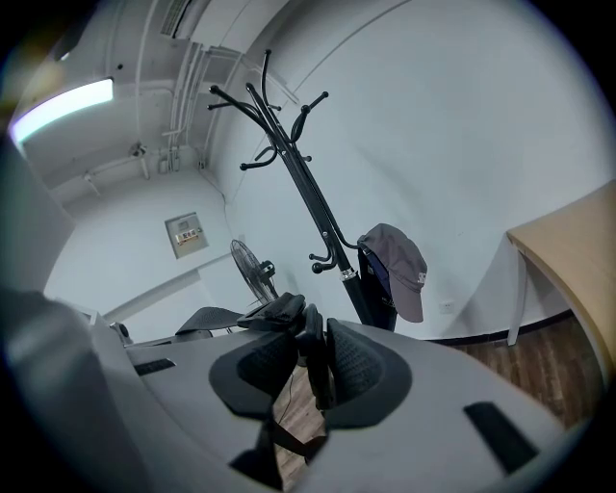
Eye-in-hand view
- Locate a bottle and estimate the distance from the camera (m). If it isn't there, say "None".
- None
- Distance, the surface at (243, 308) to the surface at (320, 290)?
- Roughly 1.42 m.
